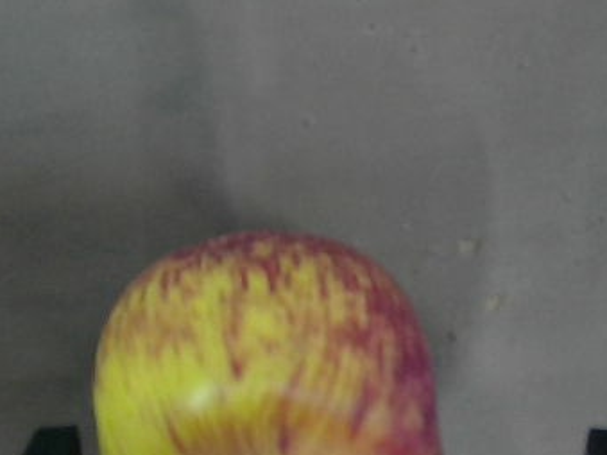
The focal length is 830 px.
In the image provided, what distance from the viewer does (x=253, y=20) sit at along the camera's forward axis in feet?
0.60

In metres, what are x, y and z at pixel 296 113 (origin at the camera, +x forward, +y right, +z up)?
(0.189, -0.002, 0.026)

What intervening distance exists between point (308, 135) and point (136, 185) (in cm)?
4.2

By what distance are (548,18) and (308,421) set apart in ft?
0.35

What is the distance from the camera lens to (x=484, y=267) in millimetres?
200

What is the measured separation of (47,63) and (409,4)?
0.271ft

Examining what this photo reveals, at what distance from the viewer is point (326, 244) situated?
16.1 centimetres

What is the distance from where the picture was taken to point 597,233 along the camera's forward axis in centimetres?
19.9

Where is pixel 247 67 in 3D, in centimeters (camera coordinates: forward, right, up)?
(18.6, -1.3, 3.6)

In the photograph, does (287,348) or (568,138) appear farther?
(568,138)

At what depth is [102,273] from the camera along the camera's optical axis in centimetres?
19.7

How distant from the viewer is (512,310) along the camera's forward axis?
0.20 metres

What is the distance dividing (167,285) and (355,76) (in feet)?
0.23

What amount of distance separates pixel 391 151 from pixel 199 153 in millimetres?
44

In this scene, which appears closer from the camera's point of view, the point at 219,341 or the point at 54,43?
the point at 219,341

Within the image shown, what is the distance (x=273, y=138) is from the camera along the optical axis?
0.624 ft

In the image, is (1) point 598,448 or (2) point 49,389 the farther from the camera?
(2) point 49,389

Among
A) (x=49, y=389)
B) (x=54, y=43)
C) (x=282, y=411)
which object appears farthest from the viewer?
(x=49, y=389)

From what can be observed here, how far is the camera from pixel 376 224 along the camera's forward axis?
19.6cm

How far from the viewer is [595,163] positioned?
19.5 cm

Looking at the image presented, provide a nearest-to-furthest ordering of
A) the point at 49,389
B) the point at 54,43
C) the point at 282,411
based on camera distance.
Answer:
1. the point at 282,411
2. the point at 54,43
3. the point at 49,389

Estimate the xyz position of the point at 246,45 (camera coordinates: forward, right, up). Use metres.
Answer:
(0.185, -0.013, 0.041)

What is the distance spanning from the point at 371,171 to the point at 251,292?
0.06 m
